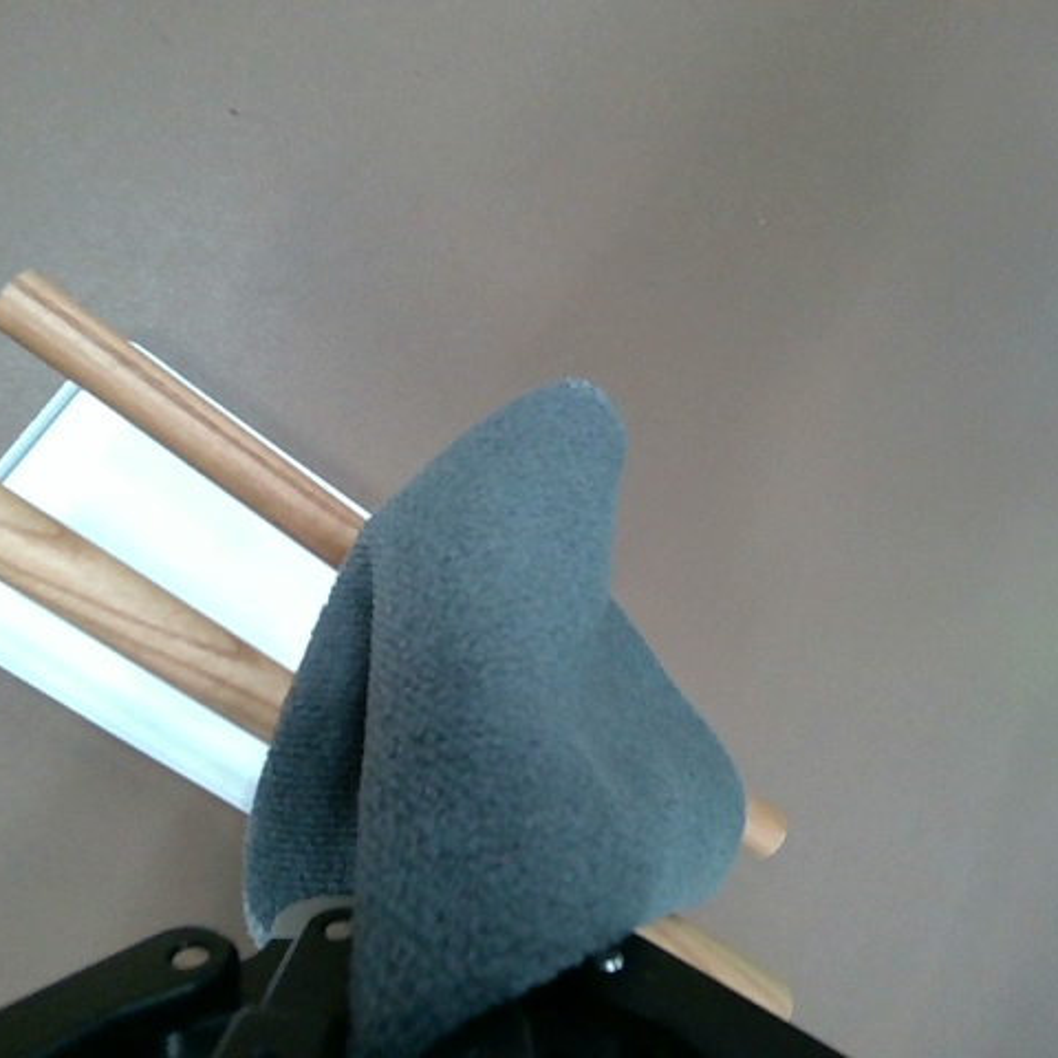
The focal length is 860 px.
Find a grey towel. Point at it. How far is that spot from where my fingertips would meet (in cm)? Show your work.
Where the fingertips would meet: at (423, 862), depth ≈ 16.4 cm
Grey towel: at (492, 770), depth ≈ 11.7 cm
Forward = object depth - fingertip depth = 11.7 - 16.4 = -4.7 cm
Right of the fingertips ≈ 1.3 cm
Down from the fingertips ≈ -3.1 cm
Straight-line distance = sqrt(forward^2 + right^2 + down^2) = sqrt((-4.7)^2 + 1.3^2 + (-3.1)^2) = 5.8 cm
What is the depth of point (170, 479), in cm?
28.1
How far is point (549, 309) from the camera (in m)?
0.338
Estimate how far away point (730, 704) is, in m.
0.354
